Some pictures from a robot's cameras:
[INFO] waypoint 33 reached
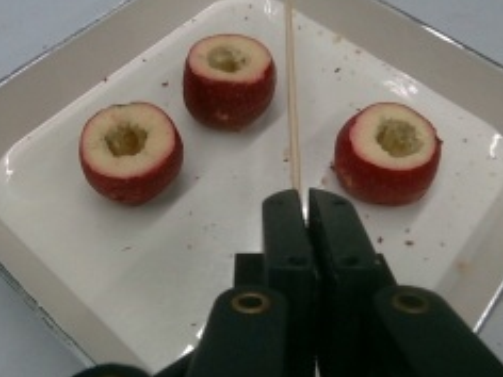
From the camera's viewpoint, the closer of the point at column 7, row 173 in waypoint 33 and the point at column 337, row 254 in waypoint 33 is the point at column 337, row 254 in waypoint 33.
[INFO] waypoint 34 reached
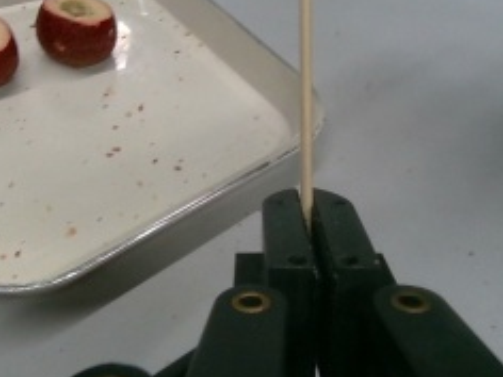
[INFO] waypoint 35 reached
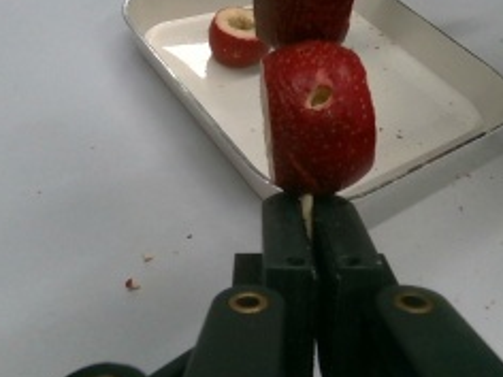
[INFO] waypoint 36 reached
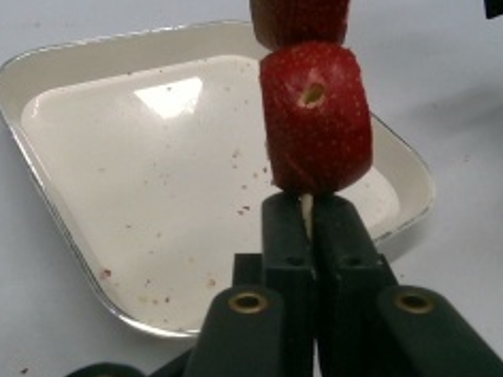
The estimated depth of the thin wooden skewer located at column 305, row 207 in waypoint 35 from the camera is 98 millimeters.
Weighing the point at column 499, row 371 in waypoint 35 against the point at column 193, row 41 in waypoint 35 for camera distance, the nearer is the point at column 499, row 371 in waypoint 35.
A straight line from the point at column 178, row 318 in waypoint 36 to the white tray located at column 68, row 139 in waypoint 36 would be 92 millimeters long.
